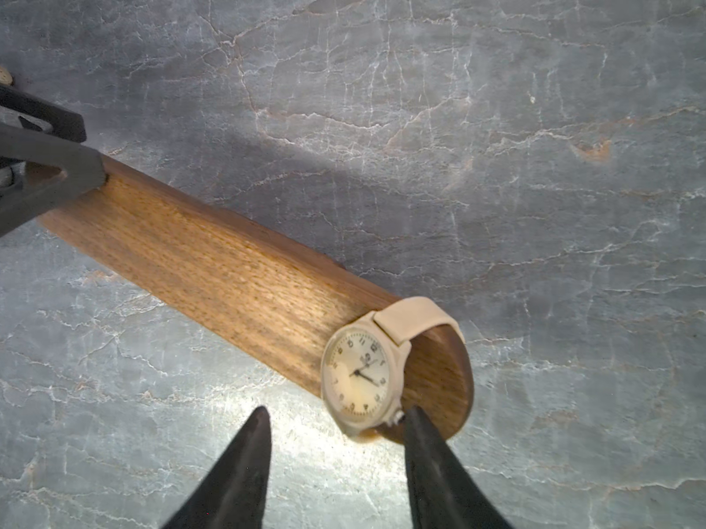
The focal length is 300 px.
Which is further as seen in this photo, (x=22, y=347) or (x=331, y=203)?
(x=22, y=347)

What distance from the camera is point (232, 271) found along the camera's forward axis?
0.122 meters

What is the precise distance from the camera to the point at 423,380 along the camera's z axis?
10.4cm

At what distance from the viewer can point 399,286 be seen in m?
0.198

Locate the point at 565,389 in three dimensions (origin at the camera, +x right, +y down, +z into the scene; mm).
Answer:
(119, 66, 178)

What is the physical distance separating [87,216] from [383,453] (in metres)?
0.212

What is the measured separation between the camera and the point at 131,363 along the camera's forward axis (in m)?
0.229

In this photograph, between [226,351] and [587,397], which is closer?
[587,397]

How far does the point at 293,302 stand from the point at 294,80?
0.184 meters

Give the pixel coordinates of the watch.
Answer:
[362,380]

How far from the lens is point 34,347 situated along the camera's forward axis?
247 mm

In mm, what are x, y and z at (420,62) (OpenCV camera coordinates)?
(46, -131, 207)

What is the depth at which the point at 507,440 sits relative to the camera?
18.1 centimetres

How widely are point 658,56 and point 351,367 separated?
0.806ft

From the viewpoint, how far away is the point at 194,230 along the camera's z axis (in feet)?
0.423

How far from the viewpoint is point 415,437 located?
0.083 meters

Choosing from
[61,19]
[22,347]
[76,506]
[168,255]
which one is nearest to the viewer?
[168,255]

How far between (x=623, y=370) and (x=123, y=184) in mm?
280
